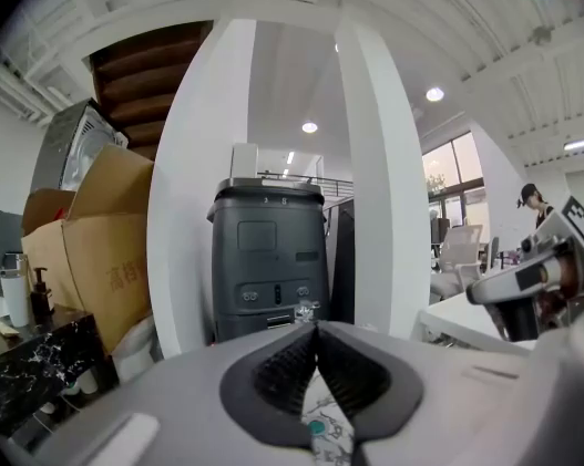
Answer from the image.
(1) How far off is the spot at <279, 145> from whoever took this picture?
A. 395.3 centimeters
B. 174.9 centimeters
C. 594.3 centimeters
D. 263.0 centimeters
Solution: C
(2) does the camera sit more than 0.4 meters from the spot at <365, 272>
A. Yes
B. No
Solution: A
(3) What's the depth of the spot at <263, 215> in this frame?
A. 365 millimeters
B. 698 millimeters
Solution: B
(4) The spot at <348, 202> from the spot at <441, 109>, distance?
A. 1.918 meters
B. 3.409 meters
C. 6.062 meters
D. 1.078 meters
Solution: C
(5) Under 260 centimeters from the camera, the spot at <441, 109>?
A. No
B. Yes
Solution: A
